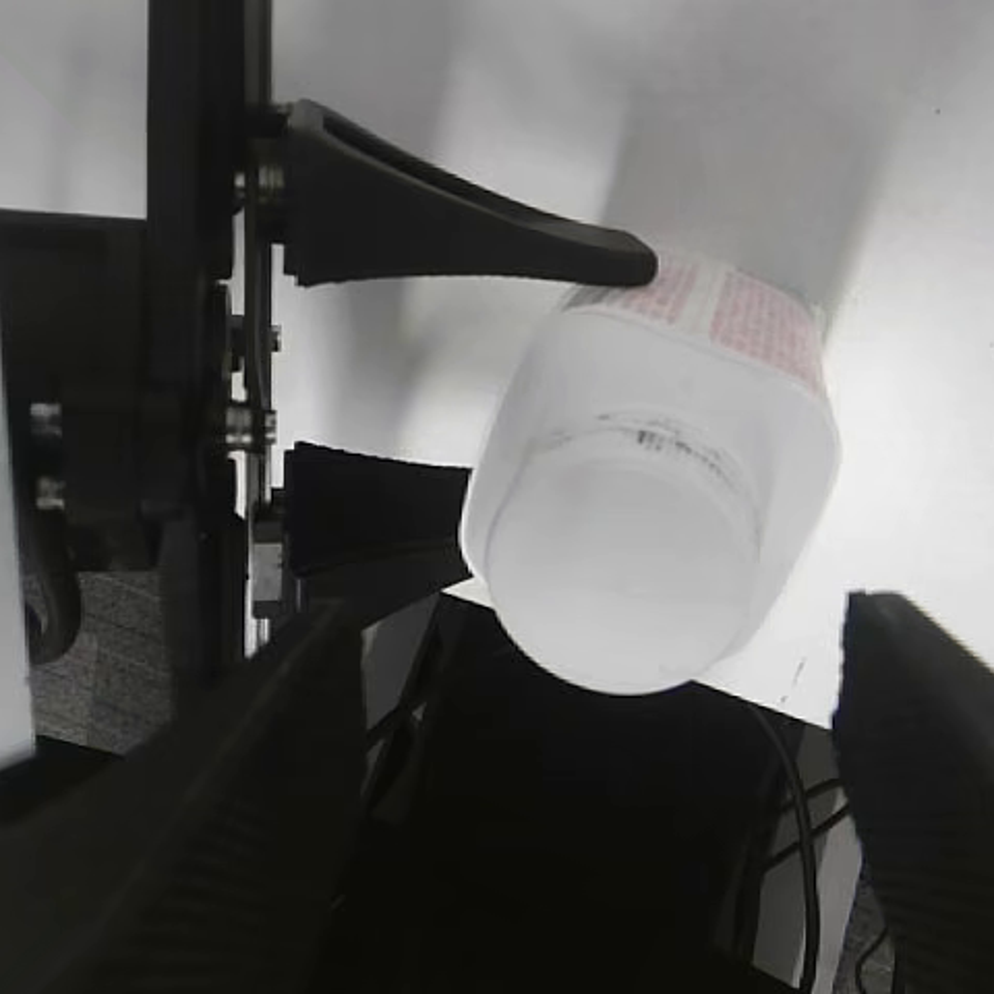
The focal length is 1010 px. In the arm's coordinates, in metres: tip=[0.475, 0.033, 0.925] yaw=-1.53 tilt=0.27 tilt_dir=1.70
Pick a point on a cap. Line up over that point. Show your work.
Cap: pixel (640, 562)
Spot straight below the gripper: (645, 571)
Offset right in the picture ~ -0.001 m
Offset up in the picture ~ 0.001 m
Picture right, in the arm's axes = (cos(yaw), sin(yaw)) = (cos(-1.53), sin(-1.53)) = (0.041, -0.999)
Picture up, in the arm's axes = (-sin(yaw), cos(yaw)) = (0.999, 0.041)
Move = offset right * picture right + offset up * picture up = -0.001 * (0.041, -0.999) + 0.001 * (0.999, 0.041) = (0.001, 0.001) m
Target = tip + move = (0.475, 0.033) + (0.001, 0.001) = (0.476, 0.034) m
Length of the move = sqrt(0.001**2 + 0.001**2) = 0.001 m
Lined up before the move (within 0.02 m)? 0.001 < 0.02, so yes
